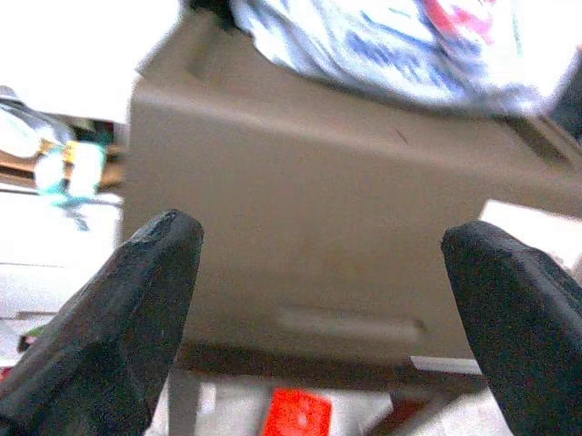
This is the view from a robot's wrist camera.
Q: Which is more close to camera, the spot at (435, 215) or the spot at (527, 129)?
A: The spot at (435, 215)
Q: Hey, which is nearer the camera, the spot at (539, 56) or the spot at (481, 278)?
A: The spot at (481, 278)
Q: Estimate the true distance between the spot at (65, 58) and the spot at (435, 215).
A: ~36.3 centimetres
